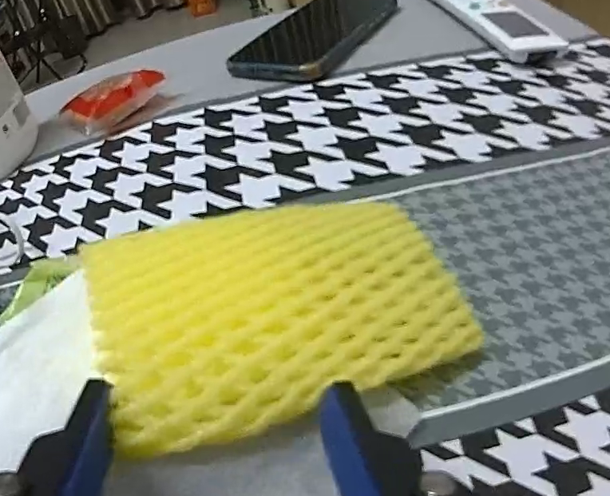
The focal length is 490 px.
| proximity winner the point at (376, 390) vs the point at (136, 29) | the point at (376, 390) |
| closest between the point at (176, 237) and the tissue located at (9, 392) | the tissue located at (9, 392) |
